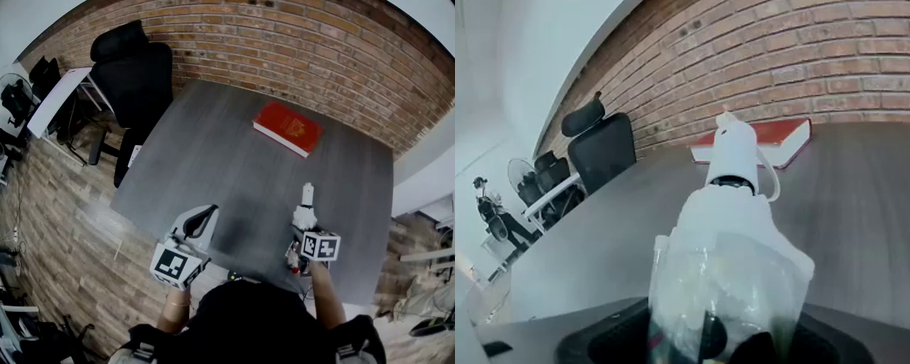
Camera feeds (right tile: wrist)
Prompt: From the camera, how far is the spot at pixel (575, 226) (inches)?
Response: 20.2 in

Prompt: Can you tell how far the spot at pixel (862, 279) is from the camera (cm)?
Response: 10.2 cm

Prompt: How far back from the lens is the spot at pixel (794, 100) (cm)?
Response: 57.6 cm

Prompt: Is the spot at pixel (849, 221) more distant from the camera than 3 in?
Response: Yes

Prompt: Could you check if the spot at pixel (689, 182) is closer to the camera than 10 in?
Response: No

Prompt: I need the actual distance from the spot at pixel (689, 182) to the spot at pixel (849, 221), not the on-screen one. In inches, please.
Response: 13.4 in

